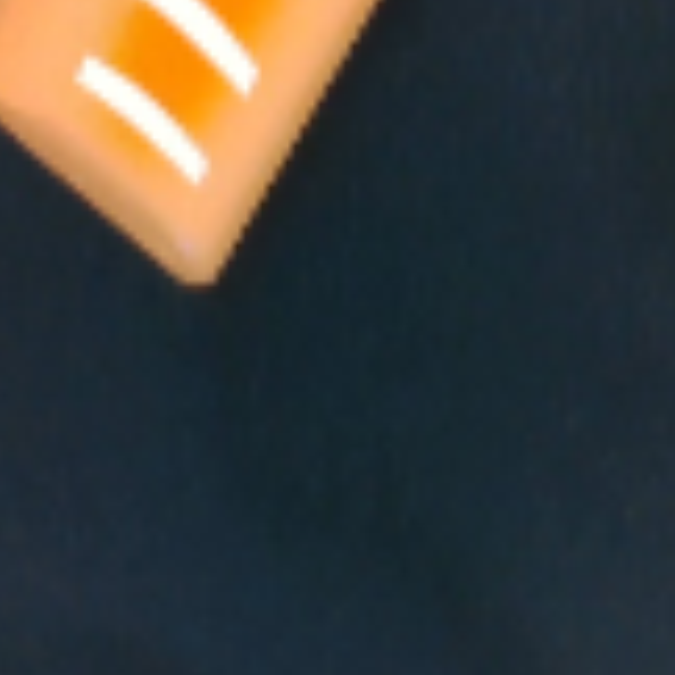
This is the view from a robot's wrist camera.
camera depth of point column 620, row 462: 21.3 centimetres
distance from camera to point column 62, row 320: 19.3 centimetres
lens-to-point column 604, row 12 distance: 16.9 centimetres
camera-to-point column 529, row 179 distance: 18.3 centimetres
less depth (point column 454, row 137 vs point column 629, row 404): point column 454, row 137
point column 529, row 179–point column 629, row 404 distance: 4.7 centimetres
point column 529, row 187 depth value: 18.3 centimetres
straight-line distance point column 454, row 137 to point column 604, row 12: 2.9 centimetres
